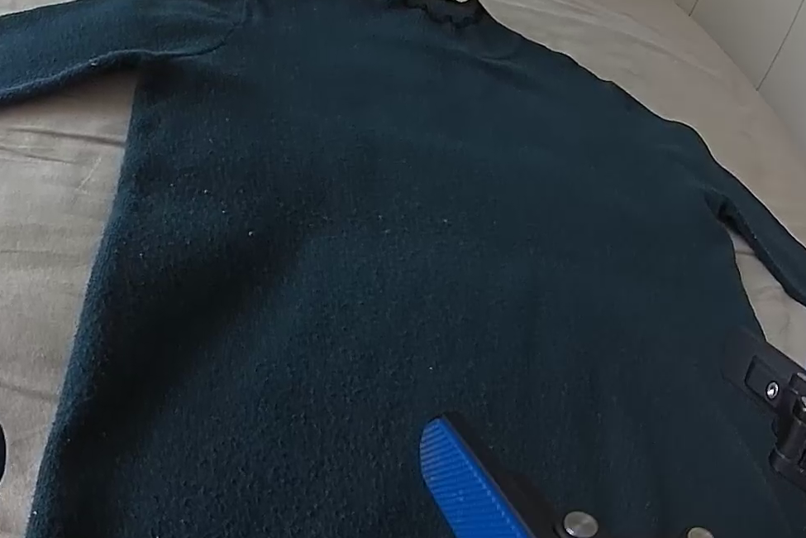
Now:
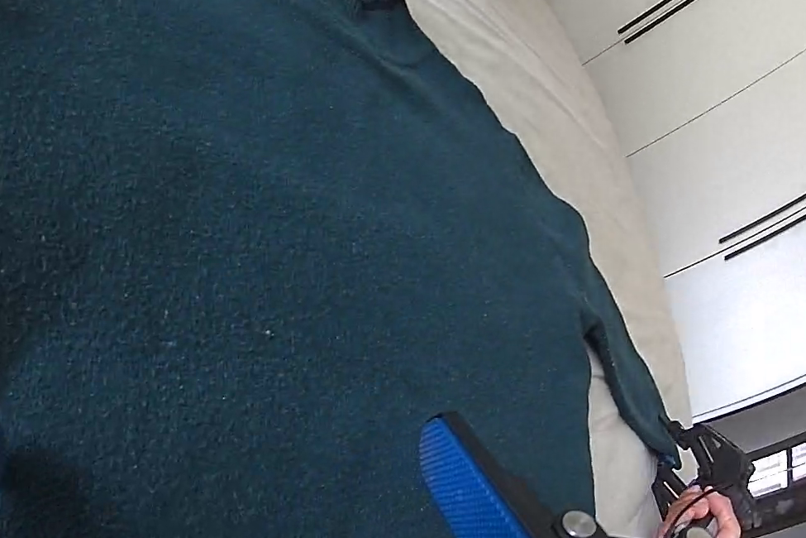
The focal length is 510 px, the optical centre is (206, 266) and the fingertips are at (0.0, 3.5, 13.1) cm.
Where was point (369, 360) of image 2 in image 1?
[522, 237]
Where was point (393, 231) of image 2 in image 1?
[522, 164]
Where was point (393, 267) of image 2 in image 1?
[527, 184]
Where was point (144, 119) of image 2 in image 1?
[337, 126]
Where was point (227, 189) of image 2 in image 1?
[400, 154]
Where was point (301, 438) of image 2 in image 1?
[484, 277]
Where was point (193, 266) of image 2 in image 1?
[390, 193]
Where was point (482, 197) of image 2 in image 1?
[593, 133]
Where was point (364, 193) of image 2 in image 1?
[495, 145]
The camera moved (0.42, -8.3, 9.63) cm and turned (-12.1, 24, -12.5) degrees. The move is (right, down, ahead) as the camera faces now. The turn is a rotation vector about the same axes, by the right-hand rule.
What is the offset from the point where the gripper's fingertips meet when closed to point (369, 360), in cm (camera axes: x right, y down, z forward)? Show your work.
Match in image 1: (522, 237)
Lens distortion: significant, but it mostly cancels in the depth
With the camera's turn undone = (522, 237) rotated by (12.1, -24, 12.5) degrees = (290, 178)
Parallax in y = 178 - 360 = -182 px
Pixels from centre = 178 - 266 = -88 px
Depth = (focal length * move down - pixels from centre * move ahead) / parallax = (510 * (-8.3) - (-88) * 9.63) / (-182) = (-4233 - (-847.44)) / (-182) = -3385.56 / (-182) = 18.6 cm
Right of the camera ≈ 6.3 cm
Down from the camera ≈ 3.6 cm
Offset = (right, down, depth) - fingertips = (6.3, 3.6, 18.6) - (0.0, 3.5, 13.1) = (6.3, 0.1, 5.5) cm
Would closing now pinch that exact spot? no
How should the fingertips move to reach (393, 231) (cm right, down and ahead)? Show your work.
Match in image 1: (522, 164)
Lens distortion: significant, but it mostly cancels in the depth
With the camera's turn undone = (522, 164) rotated by (12.1, -24, 12.5) degrees = (308, 114)
Parallax in y = 114 - 231 = -117 px
Pixels from centre = 114 - 266 = -152 px
Depth = (focal length * move down - pixels from centre * move ahead) / parallax = (510 * (-8.3) - (-152) * 9.63) / (-117) = (-4233 - (-1463.76)) / (-117) = -2769.24 / (-117) = 23.7 cm
Right of the camera ≈ 9.2 cm
Down from the camera ≈ -1.7 cm
Offset = (right, down, depth) - fingertips = (9.2, -1.7, 23.7) - (0.0, 3.5, 13.1) = (9.2, -5.2, 10.6) cm
Would closing now pinch that exact spot? no
